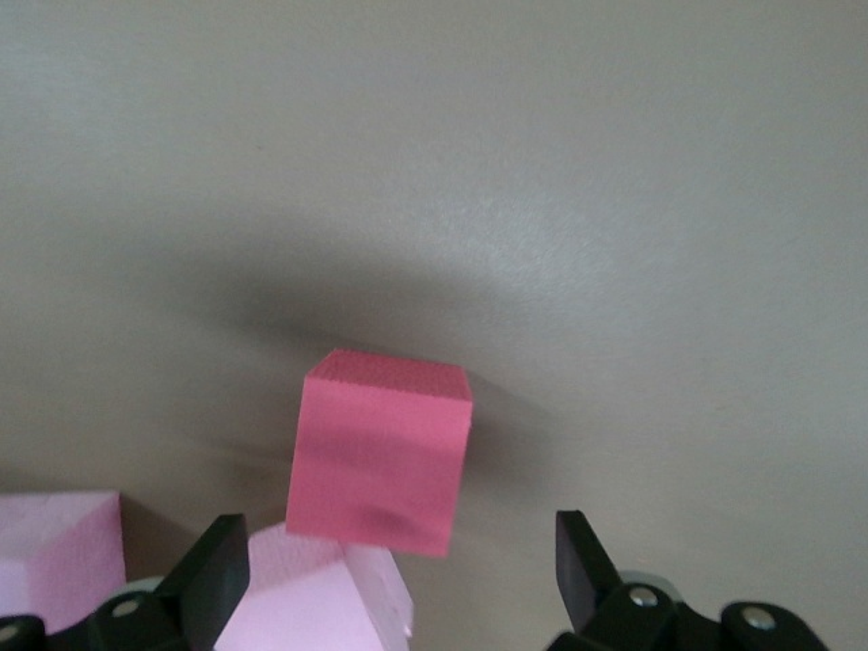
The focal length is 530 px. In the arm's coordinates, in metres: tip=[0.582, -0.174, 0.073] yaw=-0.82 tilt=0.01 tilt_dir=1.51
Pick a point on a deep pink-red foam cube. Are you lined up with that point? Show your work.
Deep pink-red foam cube: pixel (385, 450)
Going straight down, the gripper lands at: (404, 501)
Error right in the image ~ -0.006 m
Error up in the image ~ 0.017 m
Image right, in the arm's axes = (cos(yaw), sin(yaw)) = (cos(-0.82), sin(-0.82)) = (0.682, -0.731)
Image up, in the arm's axes = (-sin(yaw), cos(yaw)) = (0.731, 0.682)
Move = error right * image right + error up * image up = -0.006 * (0.682, -0.731) + 0.017 * (0.731, 0.682) = (0.008, 0.016) m
New position = tip + move = (0.582, -0.174) + (0.008, 0.016) = (0.590, -0.158) m
Length of the move = sqrt(0.008**2 + 0.016**2) = 0.018 m
Lined up (within 0.02 m)? 0.018 < 0.02, so yes
